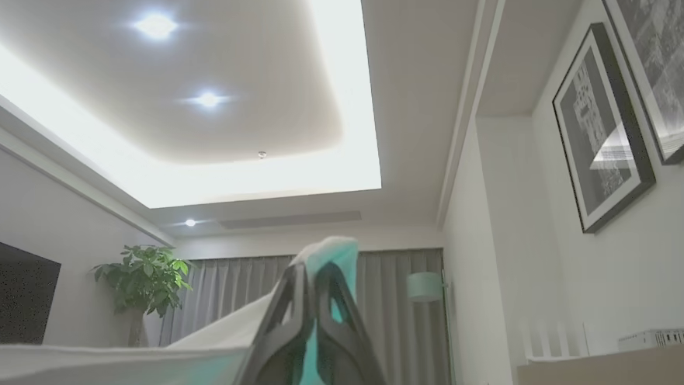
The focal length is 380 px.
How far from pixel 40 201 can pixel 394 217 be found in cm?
302.6

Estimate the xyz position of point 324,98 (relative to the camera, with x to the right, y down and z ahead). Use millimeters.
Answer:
(-110, -566, 2444)

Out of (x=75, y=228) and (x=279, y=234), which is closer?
(x=75, y=228)

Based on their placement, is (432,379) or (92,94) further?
(432,379)

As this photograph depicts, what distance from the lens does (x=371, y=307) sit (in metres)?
3.664

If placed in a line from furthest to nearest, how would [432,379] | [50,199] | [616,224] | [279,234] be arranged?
[279,234] → [432,379] → [50,199] → [616,224]

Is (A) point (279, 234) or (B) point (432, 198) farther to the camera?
(A) point (279, 234)

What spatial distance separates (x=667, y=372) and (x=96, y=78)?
9.091ft

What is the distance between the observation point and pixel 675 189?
1.024 meters

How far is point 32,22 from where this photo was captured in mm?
1916

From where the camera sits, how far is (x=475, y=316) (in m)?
2.298

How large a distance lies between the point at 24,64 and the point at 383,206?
9.303 ft

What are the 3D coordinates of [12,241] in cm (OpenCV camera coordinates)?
(-227.6, 32.3, 240.4)

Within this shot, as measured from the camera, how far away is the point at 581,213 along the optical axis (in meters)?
1.501

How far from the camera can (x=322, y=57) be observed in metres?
2.163

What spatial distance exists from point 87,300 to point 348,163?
8.117 feet

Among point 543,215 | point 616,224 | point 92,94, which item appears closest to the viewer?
point 616,224

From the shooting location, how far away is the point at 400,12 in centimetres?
192.2

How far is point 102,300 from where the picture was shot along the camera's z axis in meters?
3.124

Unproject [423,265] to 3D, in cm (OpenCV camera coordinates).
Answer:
(80.3, 72.1, 380.6)

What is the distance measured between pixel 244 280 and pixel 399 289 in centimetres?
162.8

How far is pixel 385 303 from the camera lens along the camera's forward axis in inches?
145.09

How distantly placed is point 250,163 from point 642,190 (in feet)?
8.284
